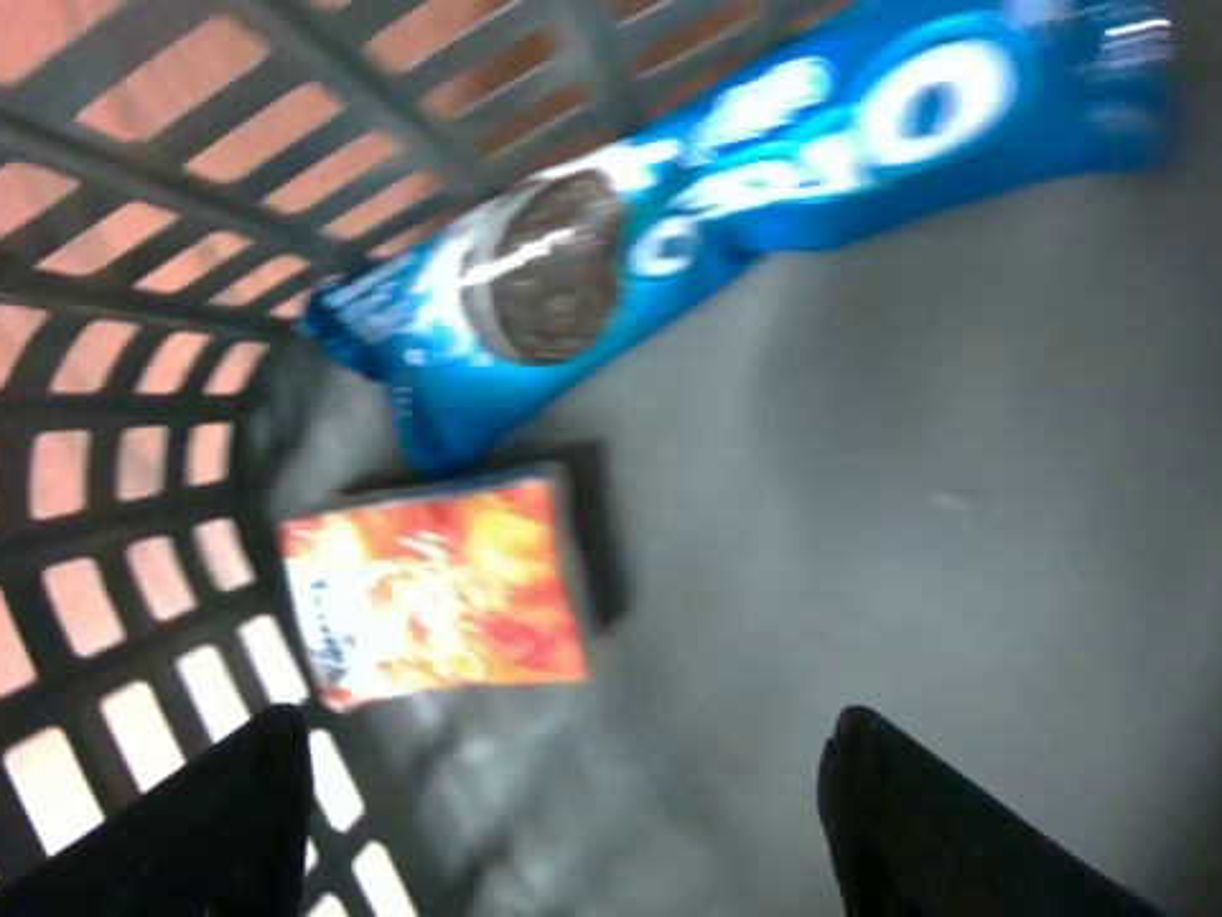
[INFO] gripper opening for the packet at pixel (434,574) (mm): 51
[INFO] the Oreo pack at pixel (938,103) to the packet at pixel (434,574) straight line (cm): 15
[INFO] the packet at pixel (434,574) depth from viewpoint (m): 0.20
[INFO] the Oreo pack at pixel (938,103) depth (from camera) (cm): 17
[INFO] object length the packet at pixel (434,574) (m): 0.07
